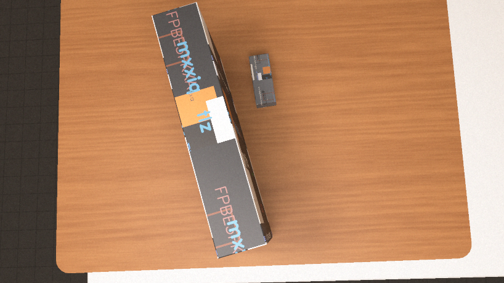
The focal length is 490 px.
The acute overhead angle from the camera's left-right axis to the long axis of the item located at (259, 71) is 82 deg.
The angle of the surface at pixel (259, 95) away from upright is 90 deg.
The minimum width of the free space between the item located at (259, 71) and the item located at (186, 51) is 26 millimeters.
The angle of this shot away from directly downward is 10 deg.
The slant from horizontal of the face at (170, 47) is 0 deg.
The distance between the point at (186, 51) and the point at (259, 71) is 168 millimeters.
